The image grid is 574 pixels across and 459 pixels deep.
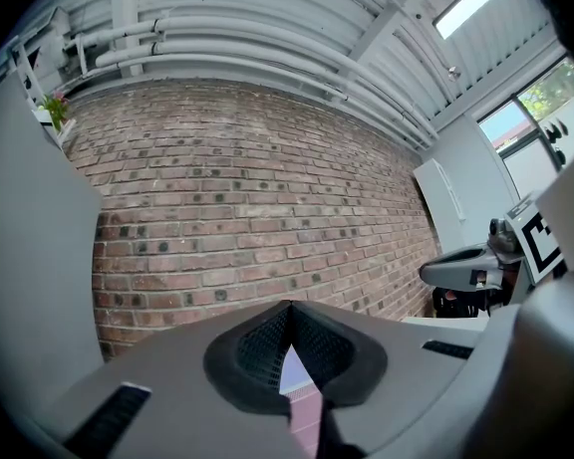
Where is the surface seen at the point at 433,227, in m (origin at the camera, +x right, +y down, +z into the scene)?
(1.615, -0.014, 1.246)

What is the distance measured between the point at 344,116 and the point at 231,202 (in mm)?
1377

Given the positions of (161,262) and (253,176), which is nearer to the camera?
(161,262)

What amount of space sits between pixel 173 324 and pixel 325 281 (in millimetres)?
580

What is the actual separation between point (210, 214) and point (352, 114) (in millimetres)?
1674

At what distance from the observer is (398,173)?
1.22 metres

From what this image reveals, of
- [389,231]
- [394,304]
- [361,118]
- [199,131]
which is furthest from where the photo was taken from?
[361,118]

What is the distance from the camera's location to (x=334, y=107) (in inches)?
46.46

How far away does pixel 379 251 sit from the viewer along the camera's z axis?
77.8 centimetres

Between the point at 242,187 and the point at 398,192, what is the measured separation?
1243 mm

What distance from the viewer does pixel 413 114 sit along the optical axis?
1147 millimetres

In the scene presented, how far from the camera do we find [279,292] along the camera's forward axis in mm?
529

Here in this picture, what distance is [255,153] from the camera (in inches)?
26.47

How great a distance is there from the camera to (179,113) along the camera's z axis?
58.8 cm

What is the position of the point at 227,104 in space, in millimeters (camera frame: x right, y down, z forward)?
(-365, -752, 716)

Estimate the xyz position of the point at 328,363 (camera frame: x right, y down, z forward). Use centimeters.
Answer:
(2.2, 7.6, 6.7)

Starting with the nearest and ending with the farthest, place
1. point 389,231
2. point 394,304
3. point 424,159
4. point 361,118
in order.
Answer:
point 394,304 → point 389,231 → point 361,118 → point 424,159

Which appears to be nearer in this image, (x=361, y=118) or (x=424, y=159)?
(x=361, y=118)

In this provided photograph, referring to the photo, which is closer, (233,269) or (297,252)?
(233,269)

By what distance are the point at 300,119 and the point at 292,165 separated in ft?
1.52

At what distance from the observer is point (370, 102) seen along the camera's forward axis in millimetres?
1077

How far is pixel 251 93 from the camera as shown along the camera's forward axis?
2.704 feet

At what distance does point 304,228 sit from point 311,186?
9.17 inches
